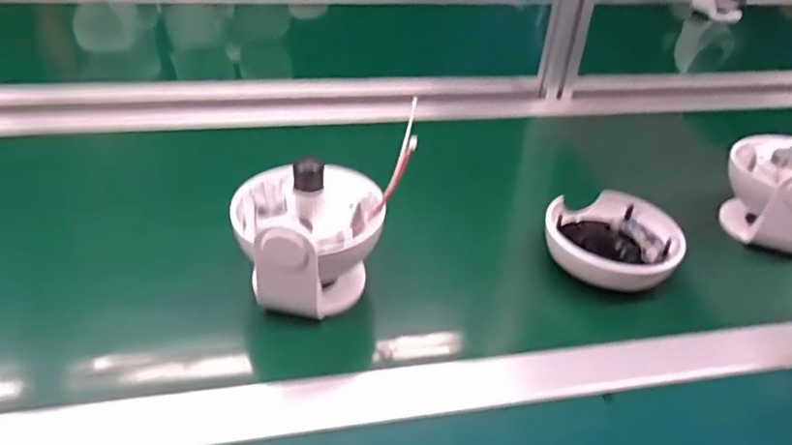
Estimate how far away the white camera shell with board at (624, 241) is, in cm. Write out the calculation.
Opposite edges: (546, 240), (686, 241)
Actual size ~ 12.8 cm
Size in the image = sqrt((686 - 546)**2 + (241 - 240)**2) = 140 px
Focal length ~ 610 px
Depth = focal length * actual size / size in the image = 610 * 12.8 / 140 = 55.8 cm
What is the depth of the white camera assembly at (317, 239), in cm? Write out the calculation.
Opposite edges: (307, 159), (308, 318)
Actual size ~ 12.5 cm
Size in the image = sqrt((308 - 307)**2 + (318 - 159)**2) = 159 px
Depth = focal length * actual size / size in the image = 610 * 12.5 / 159 = 48.0 cm
